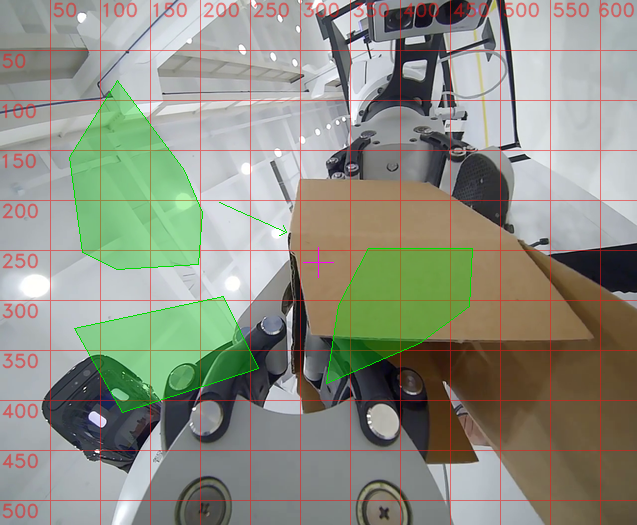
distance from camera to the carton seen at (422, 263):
9 cm
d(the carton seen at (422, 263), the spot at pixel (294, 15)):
683 cm
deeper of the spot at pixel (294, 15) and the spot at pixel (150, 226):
The spot at pixel (294, 15)
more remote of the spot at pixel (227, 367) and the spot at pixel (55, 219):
The spot at pixel (55, 219)
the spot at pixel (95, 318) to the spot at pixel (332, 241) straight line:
395 cm
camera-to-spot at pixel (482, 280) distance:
8 cm
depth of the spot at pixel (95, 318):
292 cm
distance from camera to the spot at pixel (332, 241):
9 cm
